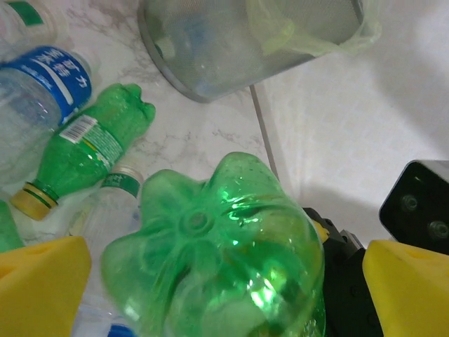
(1) In the picture, do the jaws of the gripper sit to the left or to the right of the blue-capped bottle at x=45, y=84? Format: JSON
Solution: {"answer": "right"}
(2) gripper right or left of the blue label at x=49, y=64? Format: JSON
Solution: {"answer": "right"}
(3) how far and which way, in camera directions (left/right, up/down, forward/back), is the green bottle at x=81, y=152 from the blue-capped bottle at x=45, y=84? Use millimeters. Use signs: + is right and down and forward. Format: JSON
Solution: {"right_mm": 19, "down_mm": 55, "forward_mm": 20}
(4) quick one: gripper goes right, does it move away from the yellow cap at x=30, y=200? Format: JSON
Solution: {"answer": true}
(5) Considering only the image's vertical axis, to reach the yellow cap at x=30, y=200, which way does the blue-capped bottle at x=45, y=84 need to move? Format: JSON
Solution: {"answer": "down"}
(6) With a forward move of 80 millimeters, do the fingertips end up short of where they'd be level with the blue label? Format: JSON
Solution: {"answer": true}
(7) As seen in the frame, should the yellow cap at x=30, y=200 be carried up or down to reach the blue label? Format: JSON
Solution: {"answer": "up"}
